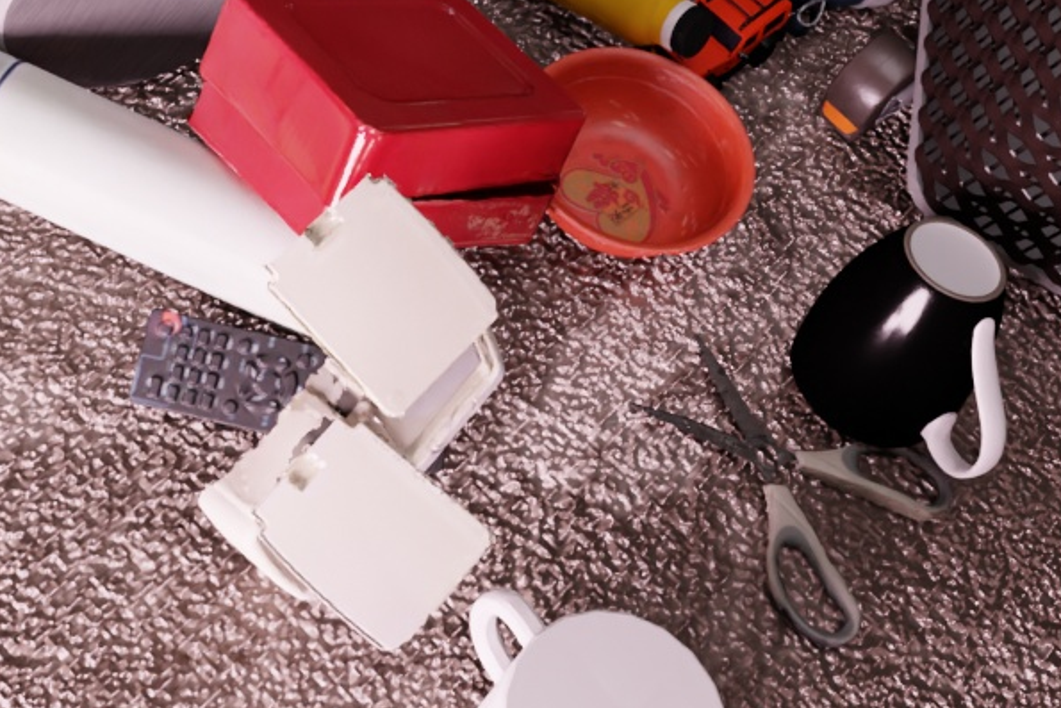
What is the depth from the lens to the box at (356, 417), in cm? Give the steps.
Edge pixels: (410, 202), (293, 597)
Actual size across the view ≈ 16.4 cm
Size in the image = sqrt((410 - 293)^2 + (597 - 202)^2) = 412 px
Focal length ≈ 1640 px
Distance from the camera = focal length * actual size / size in the image = 1640 * 16.4 / 412 = 65.3 cm
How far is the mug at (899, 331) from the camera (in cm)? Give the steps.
Edge pixels: (949, 218), (949, 477)
Actual size across the view ≈ 12.6 cm
Size in the image = 477 - 218 = 259 px
Distance from the camera = focal length * actual size / size in the image = 1640 * 12.6 / 259 = 79.8 cm
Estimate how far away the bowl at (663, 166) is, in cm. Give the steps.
Edge pixels: (647, 51), (647, 258)
Actual size across the view ≈ 11.0 cm
Size in the image = 258 - 51 = 207 px
Distance from the camera = focal length * actual size / size in the image = 1640 * 11.0 / 207 = 87.1 cm
